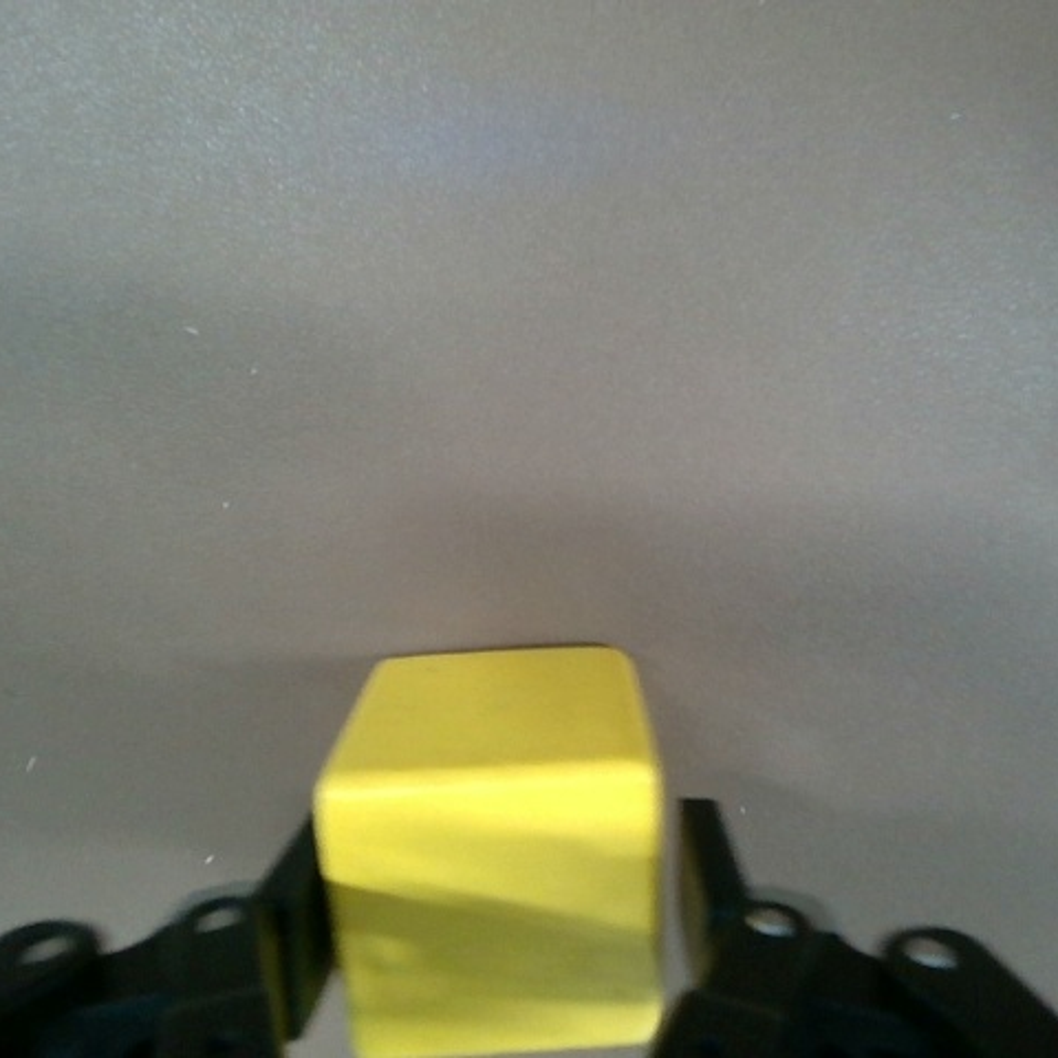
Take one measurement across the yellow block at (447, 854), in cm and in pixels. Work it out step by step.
Real span: about 4.8 cm
Endpoints: (320, 862), (659, 842)
Apparent span = sqrt((659 - 320)^2 + (862 - 842)^2) = 340 px
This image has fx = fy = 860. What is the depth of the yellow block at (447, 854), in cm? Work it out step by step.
Depth = focal length * real span / apparent span = 860 * 4.8 / 340 = 12.1 cm
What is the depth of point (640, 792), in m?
0.120
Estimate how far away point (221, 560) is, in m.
0.162
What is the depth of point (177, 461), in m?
0.157
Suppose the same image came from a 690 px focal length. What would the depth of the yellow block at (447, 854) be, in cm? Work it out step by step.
Depth = focal length * real span / apparent span = 690 * 4.8 / 340 = 9.7 cm
